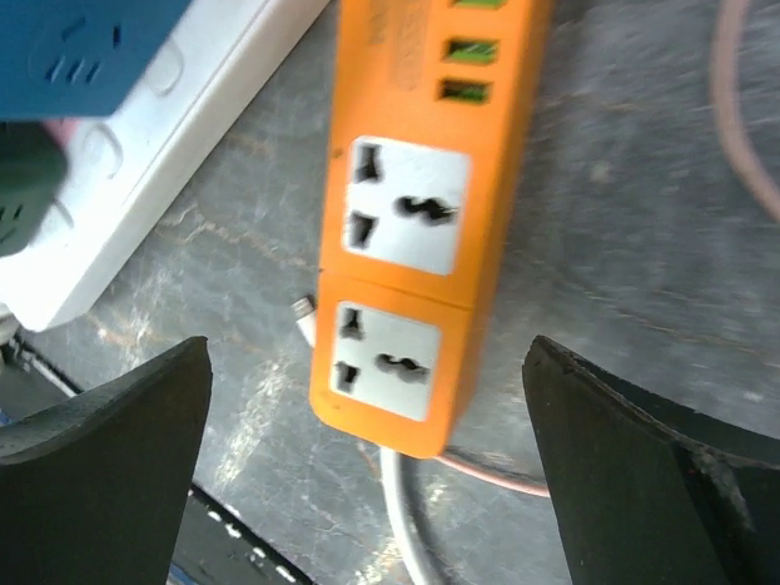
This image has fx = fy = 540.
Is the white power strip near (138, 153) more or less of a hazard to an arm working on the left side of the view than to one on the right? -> More
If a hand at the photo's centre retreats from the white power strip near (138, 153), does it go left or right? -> Right
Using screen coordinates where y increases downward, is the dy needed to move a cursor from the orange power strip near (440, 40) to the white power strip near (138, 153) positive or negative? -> Positive
